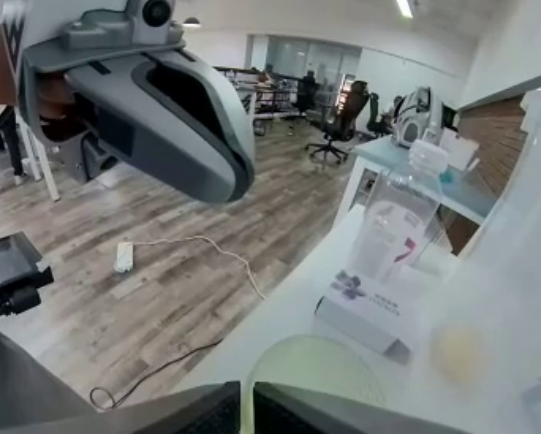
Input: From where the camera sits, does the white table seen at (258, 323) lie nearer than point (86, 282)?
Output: Yes
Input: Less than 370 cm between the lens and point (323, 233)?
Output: Yes
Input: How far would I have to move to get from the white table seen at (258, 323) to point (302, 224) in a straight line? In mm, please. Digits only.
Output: 1729
